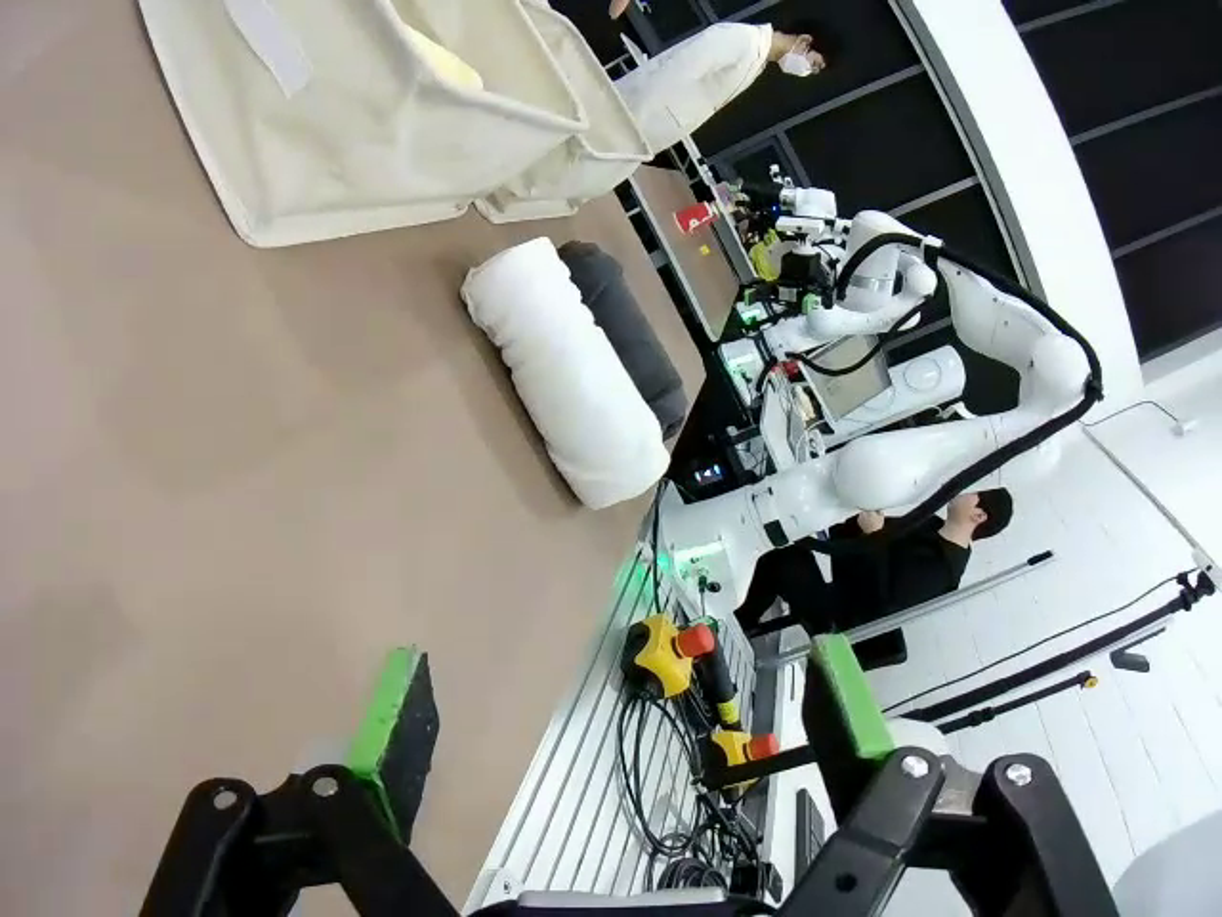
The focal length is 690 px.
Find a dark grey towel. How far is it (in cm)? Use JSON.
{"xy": [596, 272], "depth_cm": 63.5}
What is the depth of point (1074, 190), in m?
3.301
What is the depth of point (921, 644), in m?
2.982
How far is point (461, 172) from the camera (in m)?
0.416
